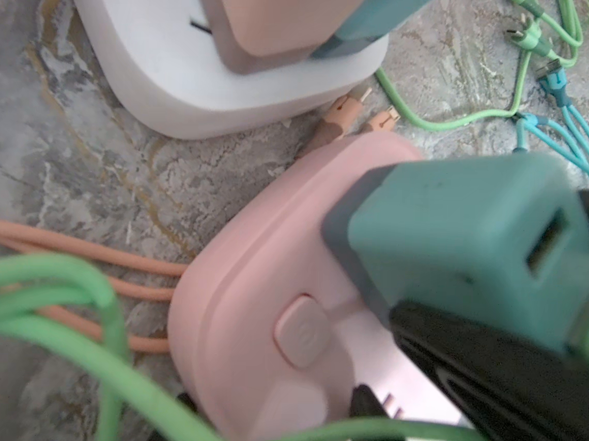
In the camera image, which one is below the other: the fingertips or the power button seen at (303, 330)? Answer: In the camera image, the fingertips are below the power button seen at (303, 330).
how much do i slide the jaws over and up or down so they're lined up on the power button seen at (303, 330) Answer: Shift it 0.9 centimetres to the right and 2.2 centimetres up.
